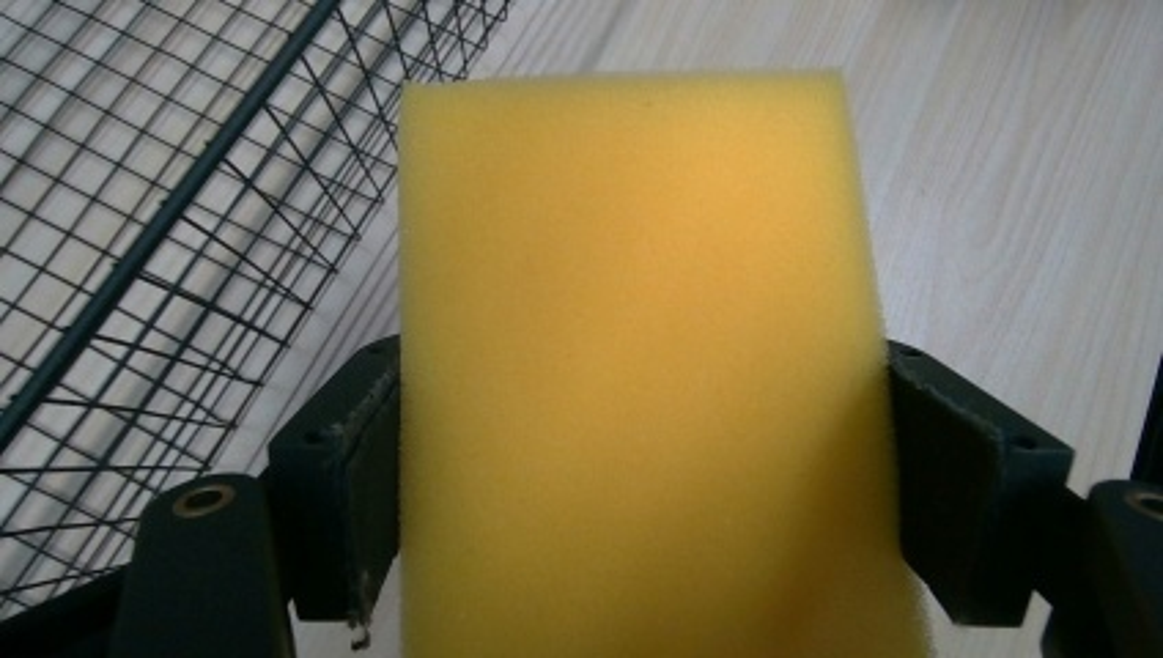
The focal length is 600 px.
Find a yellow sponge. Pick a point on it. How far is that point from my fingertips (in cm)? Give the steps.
Where the fingertips would meet: pixel (632, 368), depth ~ 11.4 cm
Yellow sponge: pixel (651, 497), depth ~ 7.8 cm
Forward = object depth - fingertip depth = 7.8 - 11.4 = -3.6 cm
Right of the fingertips ~ 0.0 cm
Down from the fingertips ~ 1.5 cm
Total distance = sqrt(forward**2 + right**2 + down**2) = sqrt((-3.6)**2 + 0.0**2 + 1.5**2) = 3.9 cm
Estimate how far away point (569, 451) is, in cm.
7.8
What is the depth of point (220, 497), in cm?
6.5
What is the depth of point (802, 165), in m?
0.085
